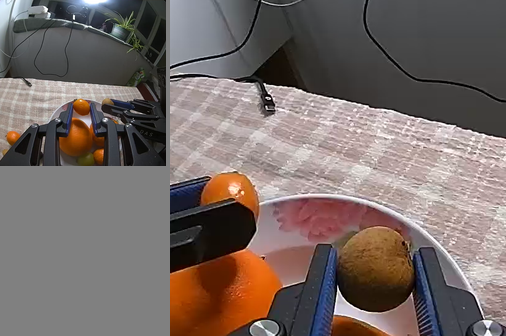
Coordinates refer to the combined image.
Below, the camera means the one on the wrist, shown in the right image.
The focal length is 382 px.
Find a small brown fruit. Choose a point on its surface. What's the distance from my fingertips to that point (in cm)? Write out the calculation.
Where the fingertips would meet: pixel (372, 266), depth ~ 12.9 cm
Small brown fruit: pixel (375, 269), depth ~ 10.9 cm
Ahead = object depth - fingertip depth = 10.9 - 12.9 = -2.0 cm
Right of the fingertips ~ 0.1 cm
Down from the fingertips ~ -0.5 cm
Distance = sqrt(ahead**2 + right**2 + down**2) = sqrt((-2.0)**2 + 0.1**2 + (-0.5)**2) = 2.1 cm
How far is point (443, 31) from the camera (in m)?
0.50
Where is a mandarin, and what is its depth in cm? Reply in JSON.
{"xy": [231, 190], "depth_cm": 13.8}
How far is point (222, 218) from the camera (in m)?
0.12
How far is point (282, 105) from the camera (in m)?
0.32
